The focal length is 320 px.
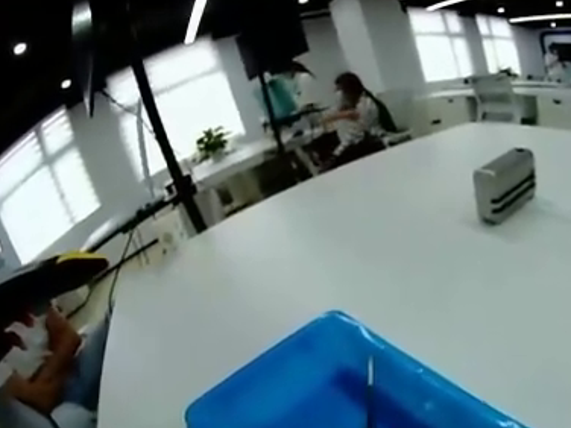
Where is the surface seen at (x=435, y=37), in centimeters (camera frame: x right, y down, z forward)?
(218.5, -309.3, 434.6)

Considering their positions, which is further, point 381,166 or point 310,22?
point 310,22

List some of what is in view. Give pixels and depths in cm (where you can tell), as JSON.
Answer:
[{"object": "container", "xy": [286, 401], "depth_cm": 18.7}, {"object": "tweezers", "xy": [369, 401]}]

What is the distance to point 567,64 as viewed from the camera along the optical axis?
309.1cm

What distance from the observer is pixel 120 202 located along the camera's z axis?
3811mm

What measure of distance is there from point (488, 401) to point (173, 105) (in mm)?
4390

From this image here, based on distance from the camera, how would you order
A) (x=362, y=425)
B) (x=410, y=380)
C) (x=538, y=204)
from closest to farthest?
1. (x=410, y=380)
2. (x=362, y=425)
3. (x=538, y=204)

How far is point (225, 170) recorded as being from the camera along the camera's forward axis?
6.824 feet

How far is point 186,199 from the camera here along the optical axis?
34.27 inches

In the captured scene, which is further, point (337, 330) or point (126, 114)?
point (126, 114)

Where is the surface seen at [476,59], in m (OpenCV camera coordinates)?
(3.160, -3.044, 4.639)

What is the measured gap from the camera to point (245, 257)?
48.4cm

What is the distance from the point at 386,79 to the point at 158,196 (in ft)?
11.193

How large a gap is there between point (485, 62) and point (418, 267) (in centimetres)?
632.1

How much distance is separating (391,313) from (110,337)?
426 mm

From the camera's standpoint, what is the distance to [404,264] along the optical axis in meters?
0.310

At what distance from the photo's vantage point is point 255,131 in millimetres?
4332

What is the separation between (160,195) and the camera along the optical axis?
75.9cm
